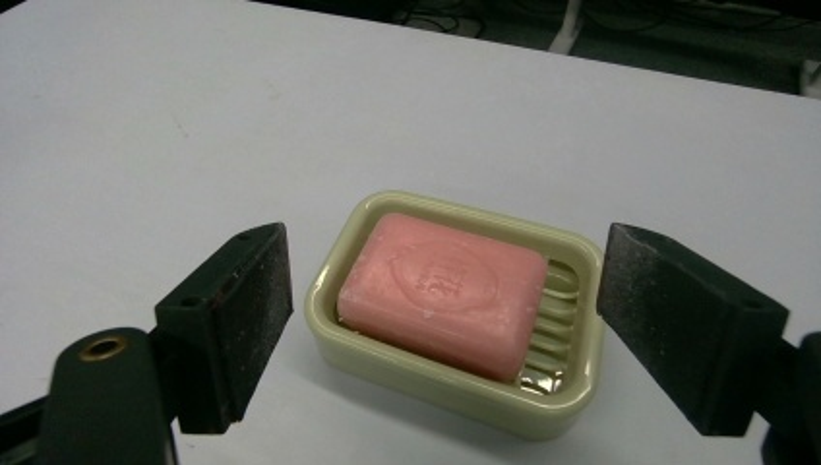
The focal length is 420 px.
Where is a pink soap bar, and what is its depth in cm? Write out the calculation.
Position in the image: (440, 295)
Endpoints: (352, 270), (533, 320)
Span in the image = sqrt((533 - 352)**2 + (320 - 270)**2) = 188 px
Physical span ~ 7.4 cm
Depth = focal length * physical span / span in the image = 420 * 7.4 / 188 = 16.5 cm
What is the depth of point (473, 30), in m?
1.493
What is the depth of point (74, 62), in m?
0.363
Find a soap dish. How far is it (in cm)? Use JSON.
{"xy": [531, 407], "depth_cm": 15.2}
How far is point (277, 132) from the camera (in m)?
0.295
